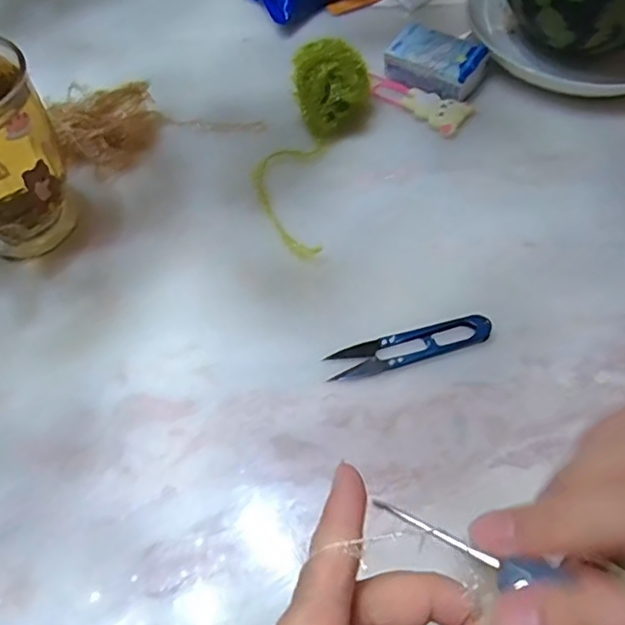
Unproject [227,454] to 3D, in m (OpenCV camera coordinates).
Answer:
(-0.048, 0.081, 0.345)

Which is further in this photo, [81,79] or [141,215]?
[81,79]

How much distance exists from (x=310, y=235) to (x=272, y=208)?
40 mm

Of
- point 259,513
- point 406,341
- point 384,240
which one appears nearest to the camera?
point 259,513

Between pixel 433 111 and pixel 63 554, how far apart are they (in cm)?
40.2

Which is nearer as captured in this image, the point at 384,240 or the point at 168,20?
the point at 384,240

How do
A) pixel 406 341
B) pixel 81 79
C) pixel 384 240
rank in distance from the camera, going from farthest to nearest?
pixel 81 79 > pixel 384 240 > pixel 406 341

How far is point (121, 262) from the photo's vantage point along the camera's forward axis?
42.6cm

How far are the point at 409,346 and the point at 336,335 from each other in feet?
0.15

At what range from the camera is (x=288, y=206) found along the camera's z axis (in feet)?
1.45

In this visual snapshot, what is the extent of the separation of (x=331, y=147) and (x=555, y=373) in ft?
0.78

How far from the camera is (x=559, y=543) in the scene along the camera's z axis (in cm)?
15.7

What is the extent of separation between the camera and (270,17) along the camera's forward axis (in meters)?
0.57

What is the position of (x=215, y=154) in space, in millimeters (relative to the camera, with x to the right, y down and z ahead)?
(-75, -122, 470)

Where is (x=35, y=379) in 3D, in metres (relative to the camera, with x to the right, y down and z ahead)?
(-0.172, 0.041, 0.377)

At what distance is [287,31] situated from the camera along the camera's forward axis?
22.21 inches

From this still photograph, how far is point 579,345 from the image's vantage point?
1.216ft

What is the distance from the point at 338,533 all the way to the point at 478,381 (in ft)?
0.68

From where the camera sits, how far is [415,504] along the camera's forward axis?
0.33 meters

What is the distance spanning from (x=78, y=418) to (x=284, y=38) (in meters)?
0.39

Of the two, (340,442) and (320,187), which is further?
(320,187)

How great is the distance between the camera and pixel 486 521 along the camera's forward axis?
0.579 ft

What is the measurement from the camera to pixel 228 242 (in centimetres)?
43.0
